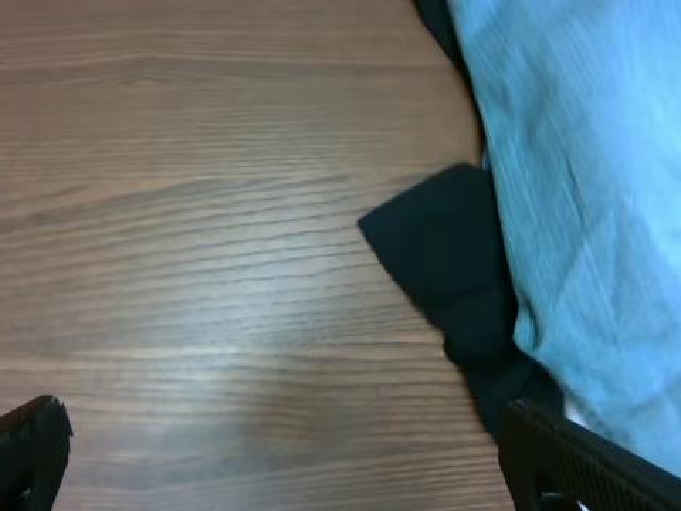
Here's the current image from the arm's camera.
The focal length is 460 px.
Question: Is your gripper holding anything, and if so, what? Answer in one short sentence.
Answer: No, there is nothing held between the gripper's fingers.

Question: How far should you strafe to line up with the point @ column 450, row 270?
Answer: The left/right gap between the gripper fingers and the point @ column 450, row 270 measures 0.115 meters to the right.

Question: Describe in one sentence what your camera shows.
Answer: Light-blue and black fabric lies at the right side of a brown wood-grain surface, with black gripper fingers at the bottom corners.

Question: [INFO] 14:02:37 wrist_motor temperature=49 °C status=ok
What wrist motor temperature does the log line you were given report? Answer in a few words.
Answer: 49 °C

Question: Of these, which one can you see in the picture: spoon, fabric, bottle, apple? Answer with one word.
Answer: Fabric

